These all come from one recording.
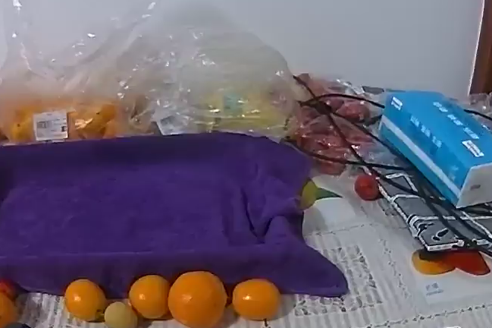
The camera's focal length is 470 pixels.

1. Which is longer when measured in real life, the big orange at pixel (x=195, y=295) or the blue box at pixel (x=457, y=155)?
the blue box
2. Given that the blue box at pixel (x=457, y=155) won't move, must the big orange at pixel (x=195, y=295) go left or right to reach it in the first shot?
right
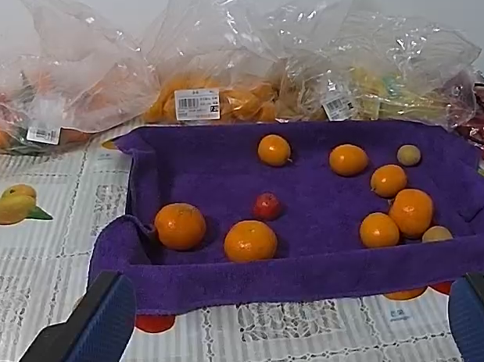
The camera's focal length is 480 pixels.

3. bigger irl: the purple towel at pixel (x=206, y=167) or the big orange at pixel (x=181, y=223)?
the purple towel
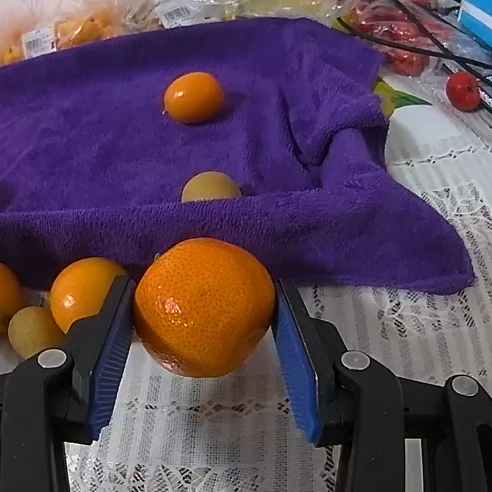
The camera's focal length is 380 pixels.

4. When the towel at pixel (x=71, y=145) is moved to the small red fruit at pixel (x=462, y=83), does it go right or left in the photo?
right
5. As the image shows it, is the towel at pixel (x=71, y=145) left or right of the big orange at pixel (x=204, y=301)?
left
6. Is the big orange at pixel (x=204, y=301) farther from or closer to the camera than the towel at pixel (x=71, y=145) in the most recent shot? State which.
closer
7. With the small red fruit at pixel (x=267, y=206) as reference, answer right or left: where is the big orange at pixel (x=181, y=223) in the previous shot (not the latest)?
left
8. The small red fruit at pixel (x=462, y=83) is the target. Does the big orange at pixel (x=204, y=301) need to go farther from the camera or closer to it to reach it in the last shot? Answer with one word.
farther
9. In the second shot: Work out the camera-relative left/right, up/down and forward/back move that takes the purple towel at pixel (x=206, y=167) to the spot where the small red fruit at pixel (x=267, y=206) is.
right by 2.6 inches; down by 1.3 inches; back by 2.7 inches
